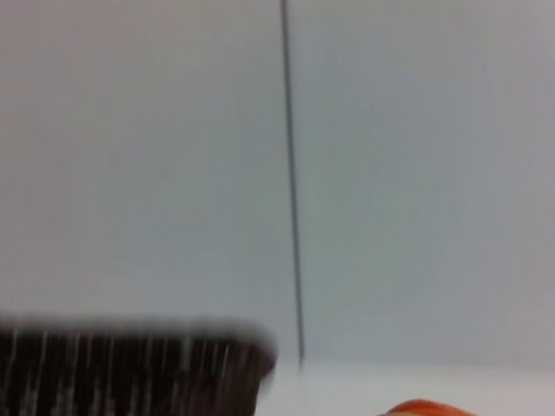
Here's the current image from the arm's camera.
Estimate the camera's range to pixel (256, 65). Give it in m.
~0.468 metres
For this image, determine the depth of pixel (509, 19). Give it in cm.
~42.9 centimetres
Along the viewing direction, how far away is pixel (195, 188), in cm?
~50.1 centimetres
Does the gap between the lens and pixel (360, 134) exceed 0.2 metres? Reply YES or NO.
YES
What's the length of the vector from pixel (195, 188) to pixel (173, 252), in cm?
~6.2 centimetres
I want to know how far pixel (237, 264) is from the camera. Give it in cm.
~51.1 centimetres
